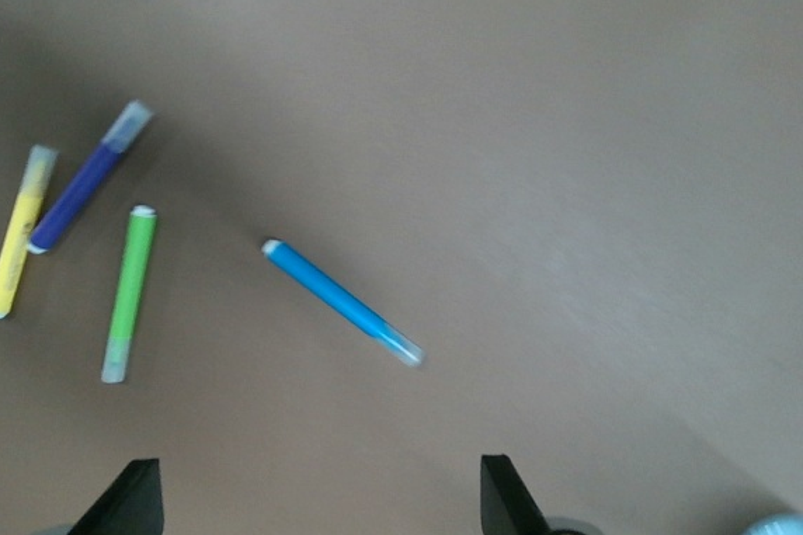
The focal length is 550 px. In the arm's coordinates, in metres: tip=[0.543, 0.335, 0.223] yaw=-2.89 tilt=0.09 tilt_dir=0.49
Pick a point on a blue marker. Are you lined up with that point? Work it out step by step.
Blue marker: pixel (280, 253)
Going straight down, the gripper lands at: (364, 312)
Gap right in the picture ≈ -0.057 m
Gap up in the picture ≈ 0.043 m
Picture right, in the arm's axes = (cos(yaw), sin(yaw)) = (cos(-2.89), sin(-2.89)) = (-0.969, -0.249)
Picture up, in the arm's axes = (-sin(yaw), cos(yaw)) = (0.249, -0.969)
Move = gap right × picture right + gap up × picture up = -0.057 × (-0.969, -0.249) + 0.043 × (0.249, -0.969) = (0.066, -0.027) m
New position = tip + move = (0.543, 0.335) + (0.066, -0.027) = (0.609, 0.308) m
Length of the move = √(0.066² + (-0.027)²) = 0.071 m
Lined up (within 0.02 m)? 0.071 ≥ 0.02, so no
